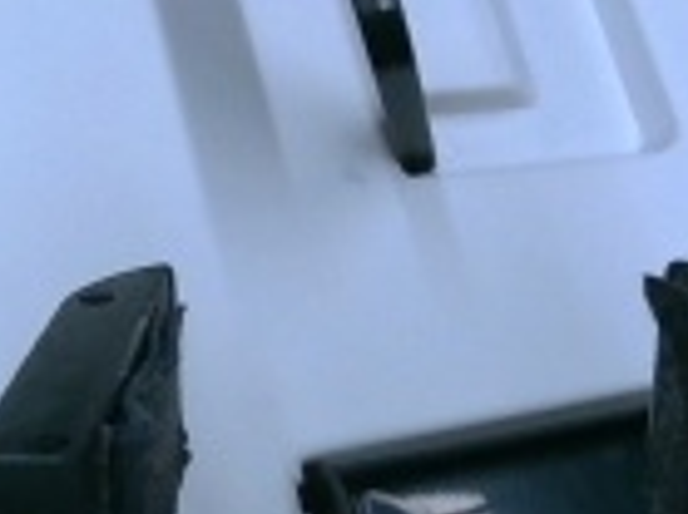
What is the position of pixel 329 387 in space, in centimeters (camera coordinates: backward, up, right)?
(-17.4, -2.1, -0.2)

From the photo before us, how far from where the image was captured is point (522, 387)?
0.605 feet

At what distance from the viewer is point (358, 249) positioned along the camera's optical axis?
0.606 ft

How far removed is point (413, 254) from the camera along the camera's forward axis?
188 mm

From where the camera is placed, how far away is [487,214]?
0.640ft

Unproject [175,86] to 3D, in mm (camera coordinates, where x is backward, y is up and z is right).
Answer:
(-183, 29, -29)

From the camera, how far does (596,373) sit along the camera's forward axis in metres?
0.190

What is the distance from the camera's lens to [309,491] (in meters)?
0.165

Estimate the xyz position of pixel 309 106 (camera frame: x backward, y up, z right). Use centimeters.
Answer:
(-19.1, 2.7, -0.6)

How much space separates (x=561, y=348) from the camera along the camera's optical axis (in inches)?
7.47

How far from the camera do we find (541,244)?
19.6 cm

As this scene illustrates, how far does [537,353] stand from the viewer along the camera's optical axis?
18.8cm
